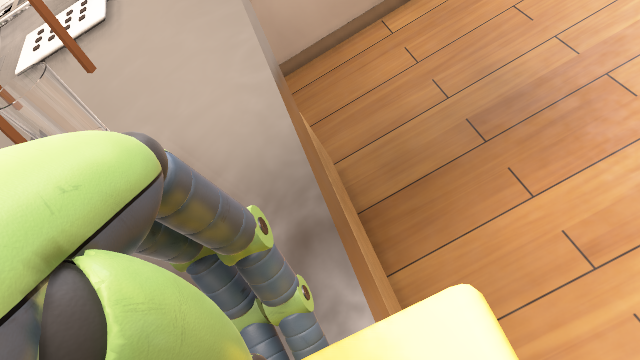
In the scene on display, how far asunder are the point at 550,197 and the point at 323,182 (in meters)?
1.075

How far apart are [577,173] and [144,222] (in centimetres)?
138.5

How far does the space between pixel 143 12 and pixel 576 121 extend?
115.4cm

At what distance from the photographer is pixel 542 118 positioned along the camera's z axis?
1.467m

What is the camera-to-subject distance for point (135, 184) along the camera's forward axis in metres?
0.103

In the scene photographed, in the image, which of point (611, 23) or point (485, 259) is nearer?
point (485, 259)

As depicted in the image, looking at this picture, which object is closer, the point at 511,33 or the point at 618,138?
the point at 618,138

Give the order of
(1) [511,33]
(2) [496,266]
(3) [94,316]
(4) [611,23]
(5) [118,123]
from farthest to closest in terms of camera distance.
(1) [511,33], (4) [611,23], (2) [496,266], (5) [118,123], (3) [94,316]

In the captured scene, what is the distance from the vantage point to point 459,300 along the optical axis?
0.556ft

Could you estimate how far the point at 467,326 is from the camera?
0.538ft

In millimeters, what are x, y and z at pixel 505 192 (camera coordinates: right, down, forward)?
(479, 32, 1375)

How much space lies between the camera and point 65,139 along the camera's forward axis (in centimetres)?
10.2

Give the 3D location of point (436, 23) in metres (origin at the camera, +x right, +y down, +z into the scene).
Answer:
(0.426, -0.573, 1.947)

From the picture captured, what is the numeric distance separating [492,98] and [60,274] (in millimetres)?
1638

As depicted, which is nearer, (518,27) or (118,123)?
(118,123)

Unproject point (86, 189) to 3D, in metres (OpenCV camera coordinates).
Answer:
(-0.039, 0.002, 0.089)

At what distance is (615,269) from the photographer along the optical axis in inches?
44.70

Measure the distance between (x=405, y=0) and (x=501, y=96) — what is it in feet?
2.389

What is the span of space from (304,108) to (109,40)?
1.304 meters

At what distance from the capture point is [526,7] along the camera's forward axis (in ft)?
5.839

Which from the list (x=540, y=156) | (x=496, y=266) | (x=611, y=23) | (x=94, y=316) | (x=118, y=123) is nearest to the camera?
(x=94, y=316)

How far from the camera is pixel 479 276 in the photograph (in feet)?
4.148

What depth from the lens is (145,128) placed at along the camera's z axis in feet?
1.688
